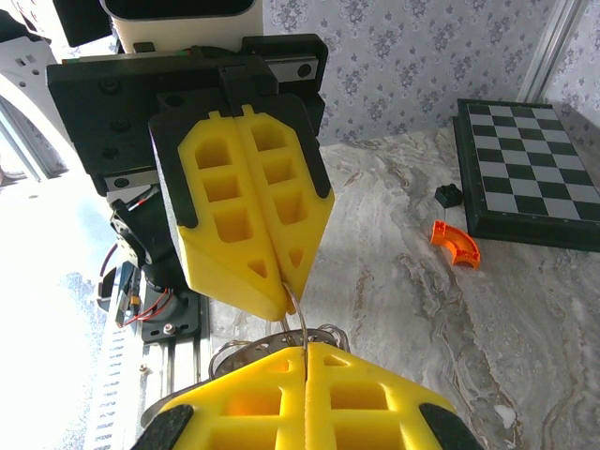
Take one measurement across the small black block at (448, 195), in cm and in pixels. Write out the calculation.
True span ≈ 4.1 cm
Opposite edges: (436, 199), (462, 192)
Span in pixels = √((462 − 436)² + (199 − 192)²) = 27 px
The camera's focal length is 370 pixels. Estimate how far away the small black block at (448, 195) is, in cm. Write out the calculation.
Depth = focal length × true span / span in pixels = 370 × 4.1 / 27 = 56.2 cm
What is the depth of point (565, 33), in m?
0.704
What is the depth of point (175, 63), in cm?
12.5
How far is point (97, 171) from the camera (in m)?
0.140
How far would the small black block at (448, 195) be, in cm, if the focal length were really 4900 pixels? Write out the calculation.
Depth = focal length × true span / span in pixels = 4900 × 4.1 / 27 = 744.1 cm
